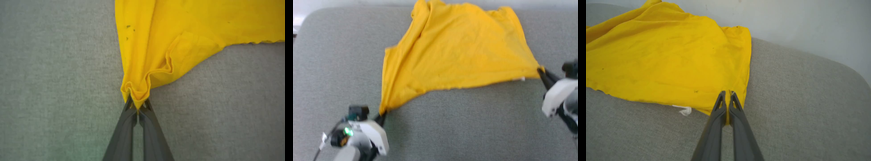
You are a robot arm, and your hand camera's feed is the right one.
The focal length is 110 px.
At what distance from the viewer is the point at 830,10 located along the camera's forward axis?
28.9 cm

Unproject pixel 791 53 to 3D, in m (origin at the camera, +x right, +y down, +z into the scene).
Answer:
(0.168, -0.072, 0.289)

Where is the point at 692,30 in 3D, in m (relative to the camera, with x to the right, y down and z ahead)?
(-0.088, -0.120, 0.268)

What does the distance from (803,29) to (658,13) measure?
1.434 feet

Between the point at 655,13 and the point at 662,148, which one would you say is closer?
the point at 662,148

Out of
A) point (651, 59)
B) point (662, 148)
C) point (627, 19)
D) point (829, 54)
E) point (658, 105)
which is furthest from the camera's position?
point (829, 54)

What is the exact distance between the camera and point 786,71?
0.797 feet

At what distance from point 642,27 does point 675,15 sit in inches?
3.47

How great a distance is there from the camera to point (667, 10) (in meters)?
0.289

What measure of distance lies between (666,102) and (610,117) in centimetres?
9.1

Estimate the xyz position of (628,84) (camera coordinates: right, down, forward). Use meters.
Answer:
(-0.167, 0.008, 0.181)

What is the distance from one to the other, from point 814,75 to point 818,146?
0.494 feet

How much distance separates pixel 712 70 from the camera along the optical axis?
198mm

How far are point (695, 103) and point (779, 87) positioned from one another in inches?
6.36

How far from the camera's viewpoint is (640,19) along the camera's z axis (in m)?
0.263

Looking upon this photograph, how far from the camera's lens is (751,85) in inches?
8.30

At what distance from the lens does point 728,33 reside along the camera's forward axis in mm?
292

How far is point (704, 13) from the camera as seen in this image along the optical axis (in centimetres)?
42.7

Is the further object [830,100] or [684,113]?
[830,100]

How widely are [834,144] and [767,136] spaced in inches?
4.54

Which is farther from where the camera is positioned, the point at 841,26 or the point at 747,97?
the point at 841,26

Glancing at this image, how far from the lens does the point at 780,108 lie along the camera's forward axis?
19.0 centimetres

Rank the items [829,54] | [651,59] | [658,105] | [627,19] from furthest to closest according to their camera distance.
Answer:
1. [829,54]
2. [627,19]
3. [651,59]
4. [658,105]
